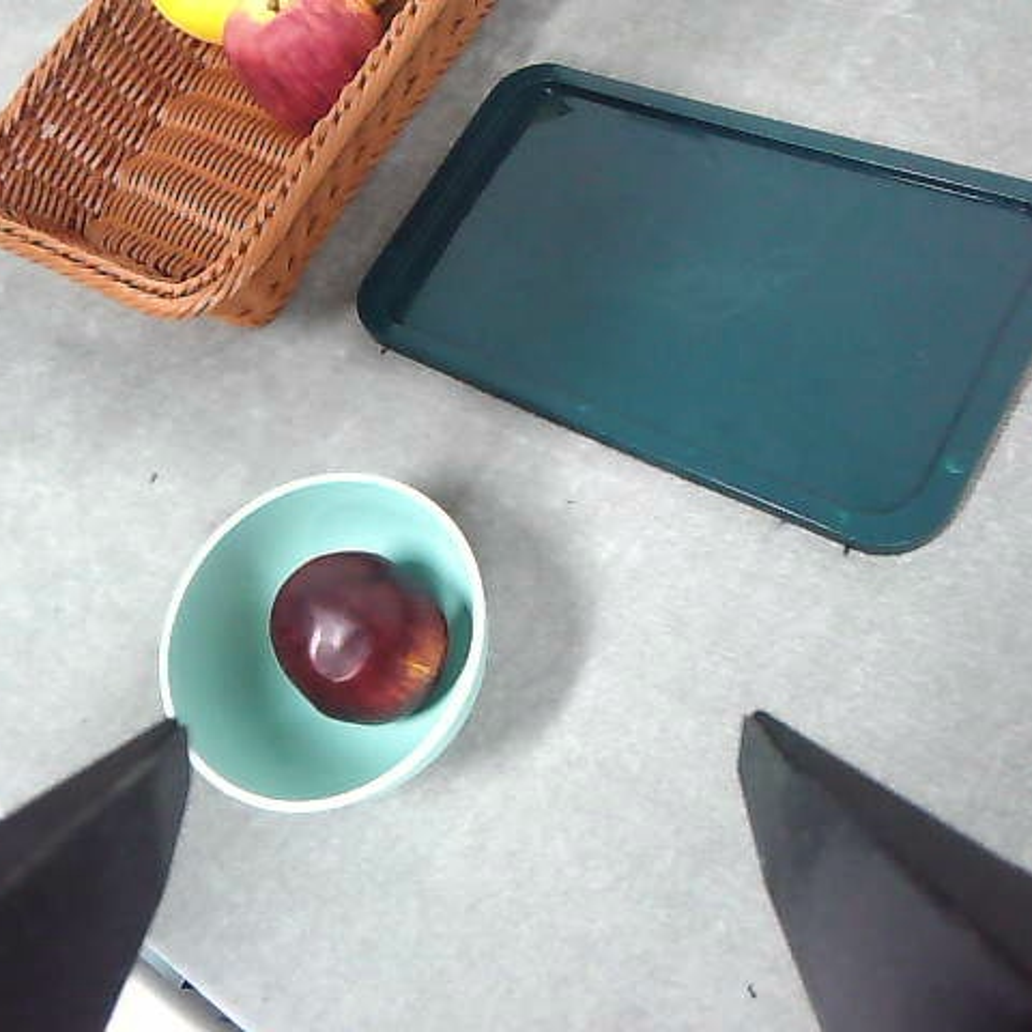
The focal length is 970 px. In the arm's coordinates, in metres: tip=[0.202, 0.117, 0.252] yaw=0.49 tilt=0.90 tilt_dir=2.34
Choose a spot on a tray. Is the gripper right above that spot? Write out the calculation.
Tray: pixel (740, 302)
Where the gripper would land: (688, 915)
Error right in the image ≈ 0.046 m
Error up in the image ≈ 0.231 m
Image right, in the arm's axes = (cos(yaw), sin(yaw)) = (cos(0.49), sin(0.49)) = (0.882, 0.471)
Image up, in the arm's axes = (-sin(yaw), cos(yaw)) = (-0.471, 0.882)
Move = error right * image right + error up * image up = 0.046 * (0.882, 0.471) + 0.231 * (-0.471, 0.882) = (-0.068, 0.225) m
Goal = tip + move = (0.202, 0.117) + (-0.068, 0.225) = (0.134, 0.342) m
Length of the move = sqrt((-0.068)^2 + 0.225^2) = 0.235 m
Lined up (within 0.02 m)? 0.235 >= 0.02, so no
